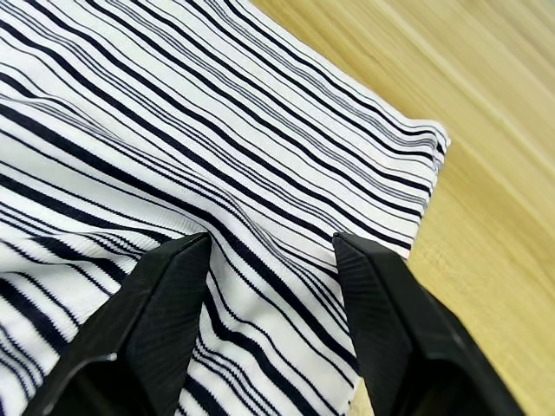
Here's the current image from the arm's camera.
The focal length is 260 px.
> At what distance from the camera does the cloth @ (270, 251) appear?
4.0 inches
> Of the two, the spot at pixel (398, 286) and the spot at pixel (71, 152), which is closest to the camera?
the spot at pixel (398, 286)
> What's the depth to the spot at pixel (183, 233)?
3.8 inches
